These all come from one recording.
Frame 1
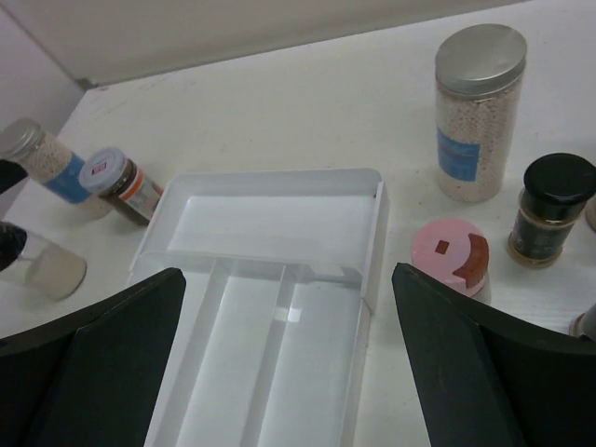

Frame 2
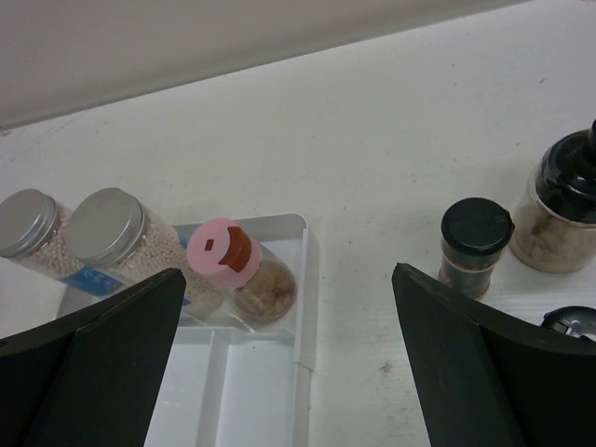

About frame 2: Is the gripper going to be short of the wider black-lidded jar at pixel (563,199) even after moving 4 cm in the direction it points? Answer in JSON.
{"value": true}
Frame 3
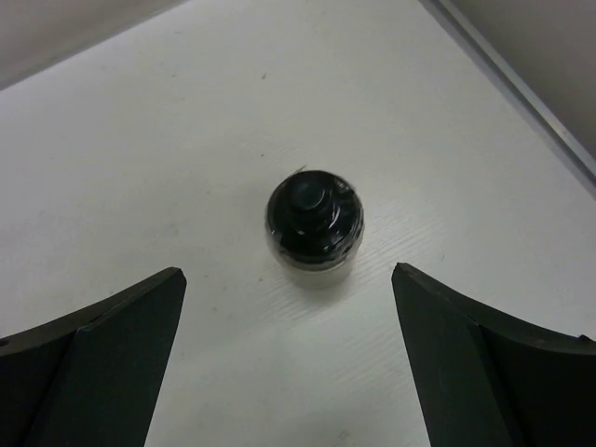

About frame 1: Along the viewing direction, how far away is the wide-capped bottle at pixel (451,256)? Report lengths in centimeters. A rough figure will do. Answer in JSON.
{"value_cm": 23}
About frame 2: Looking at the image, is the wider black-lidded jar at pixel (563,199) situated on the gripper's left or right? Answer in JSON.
{"value": "right"}
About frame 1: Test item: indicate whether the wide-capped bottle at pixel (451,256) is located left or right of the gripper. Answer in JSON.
{"value": "right"}
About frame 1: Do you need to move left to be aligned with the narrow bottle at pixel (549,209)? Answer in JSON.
{"value": false}
